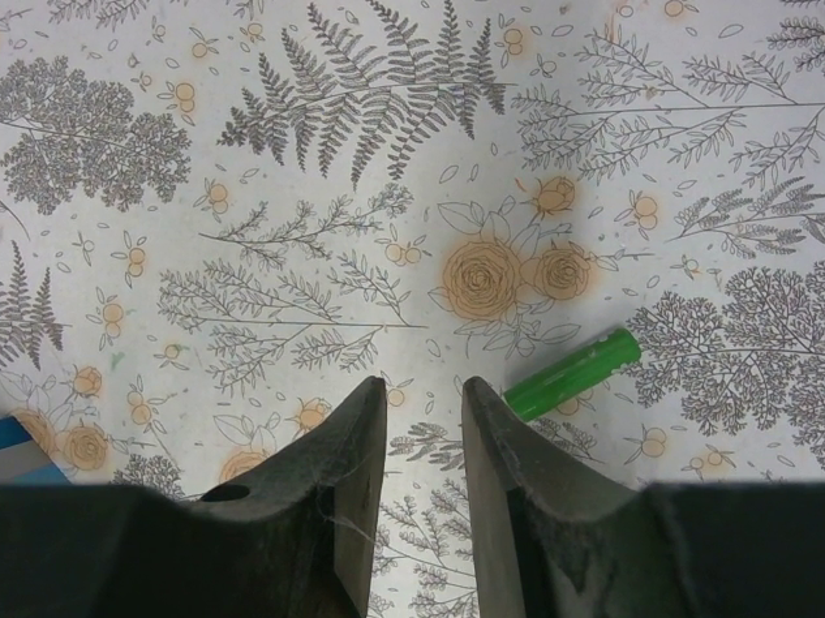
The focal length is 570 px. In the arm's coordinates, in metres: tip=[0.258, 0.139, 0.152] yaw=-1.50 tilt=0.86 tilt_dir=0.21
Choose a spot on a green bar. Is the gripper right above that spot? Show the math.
Green bar: at (574, 373)
Spot straight below the gripper: (471, 348)
Offset right in the picture ≈ 0.051 m
Offset up in the picture ≈ -0.011 m
Picture right, in the arm's axes = (cos(yaw), sin(yaw)) = (cos(-1.50), sin(-1.50)) = (0.071, -0.997)
Picture up, in the arm's axes = (-sin(yaw), cos(yaw)) = (0.997, 0.071)
Move = offset right × picture right + offset up × picture up = 0.051 × (0.071, -0.997) + (-0.011) × (0.997, 0.071) = (-0.007, -0.052) m
New position = tip + move = (0.258, 0.139) + (-0.007, -0.052) = (0.251, 0.087) m
Distance to move = √((-0.007)² + (-0.052)²) = 0.052 m
Lined up (within 0.02 m)? 0.052 ≥ 0.02, so no
